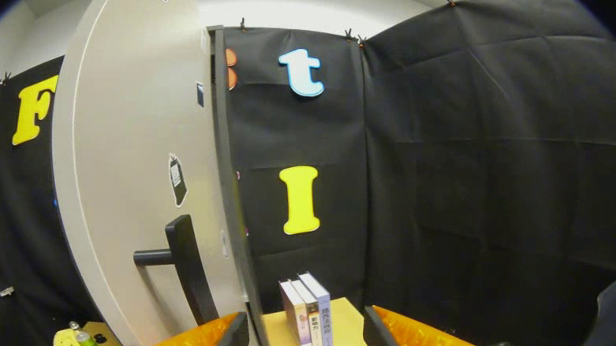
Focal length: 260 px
How far back from the lens is the surface at (x=367, y=75) in m?
1.049

The surface at (x=276, y=250) vs the surface at (x=402, y=333): is the first one farther from the camera? Write 1 for yes and 0 for no.
1

Of the surface at (x=307, y=251) and the surface at (x=327, y=312), which sits deeper in the scene?
surface at (x=307, y=251)

How far does the surface at (x=255, y=258) lie from the point of view of this shot in m?
0.942

Say the depth of the surface at (x=287, y=245). Give it in m.
0.986

distance the surface at (x=402, y=333) and the surface at (x=276, y=250)
Give it in m.
0.928

